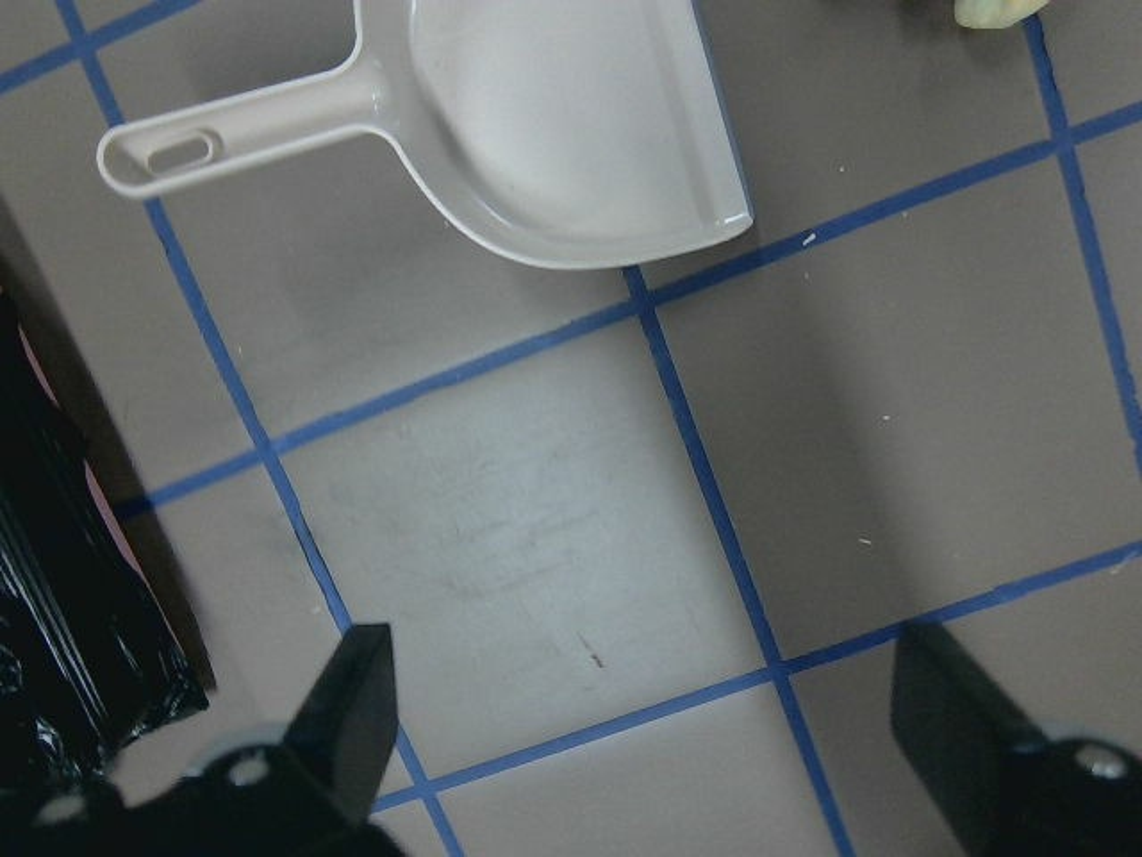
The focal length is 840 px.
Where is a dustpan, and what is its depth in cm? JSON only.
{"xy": [557, 125], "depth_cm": 44.8}
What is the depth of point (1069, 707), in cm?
51.3
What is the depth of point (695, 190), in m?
0.451
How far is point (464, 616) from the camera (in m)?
0.515
